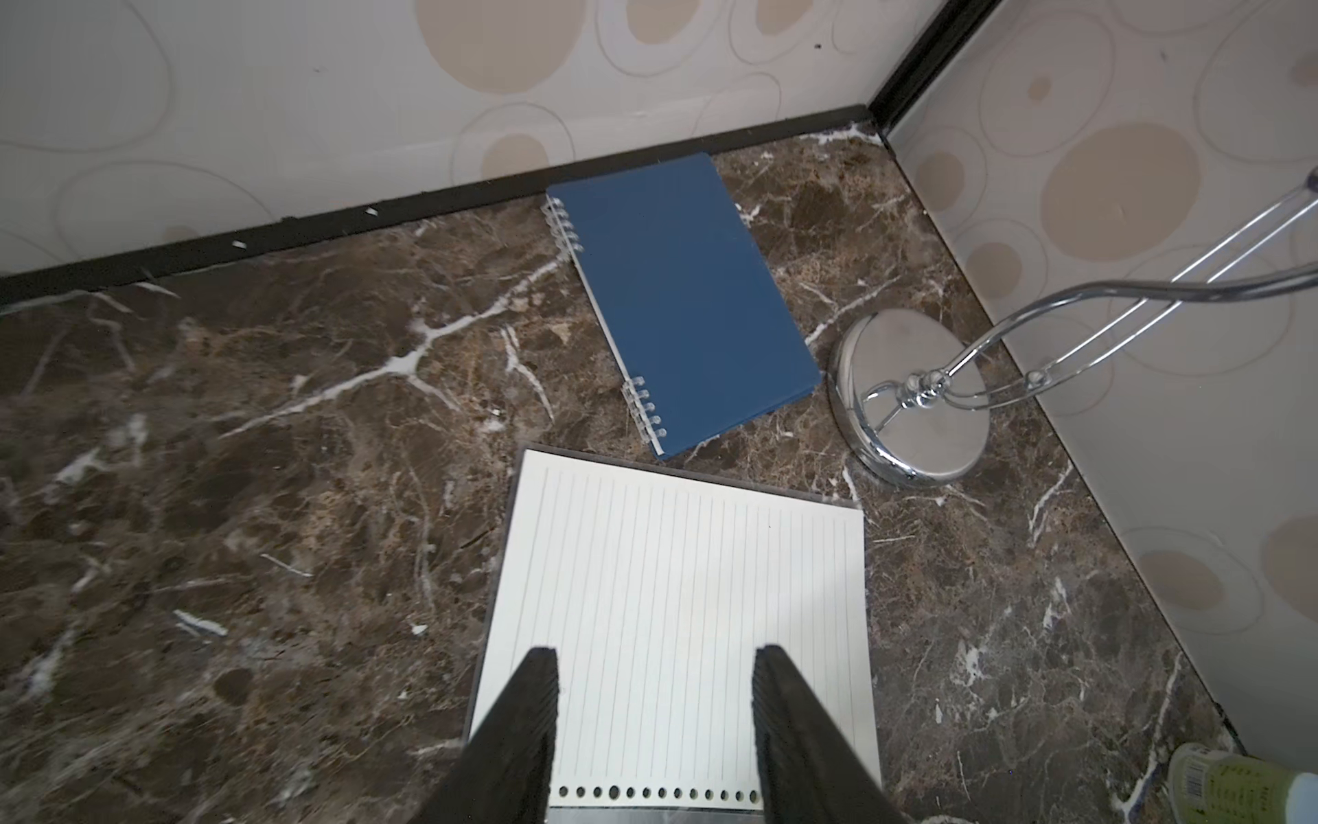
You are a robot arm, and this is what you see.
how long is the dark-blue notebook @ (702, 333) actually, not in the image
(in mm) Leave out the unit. 212
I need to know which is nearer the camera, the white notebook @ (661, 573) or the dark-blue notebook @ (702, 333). white notebook
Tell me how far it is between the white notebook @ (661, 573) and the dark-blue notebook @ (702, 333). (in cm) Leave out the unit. 16.6
